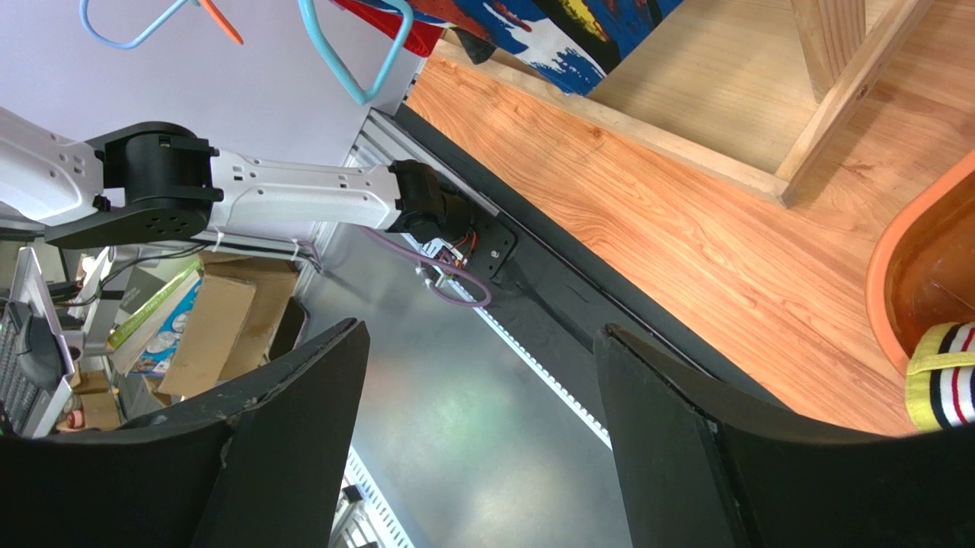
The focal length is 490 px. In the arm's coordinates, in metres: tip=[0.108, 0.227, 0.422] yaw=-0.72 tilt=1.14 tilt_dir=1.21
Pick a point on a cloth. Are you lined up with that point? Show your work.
Cloth: pixel (939, 387)
Going straight down, the gripper lands at: (746, 336)
Error right in the picture ≈ 0.119 m
Error up in the picture ≈ -0.026 m
Picture right, in the arm's axes = (cos(yaw), sin(yaw)) = (cos(-0.72), sin(-0.72)) = (0.752, -0.659)
Picture up, in the arm's axes = (-sin(yaw), cos(yaw)) = (0.659, 0.752)
Move = error right × picture right + error up × picture up = 0.119 × (0.752, -0.659) + (-0.026) × (0.659, 0.752) = (0.072, -0.098) m
Goal = tip + move = (0.108, 0.227) + (0.072, -0.098) = (0.180, 0.129) m
Length of the move = √(0.072² + (-0.098)²) = 0.122 m
Lined up (within 0.02 m)? 0.122 ≥ 0.02, so no
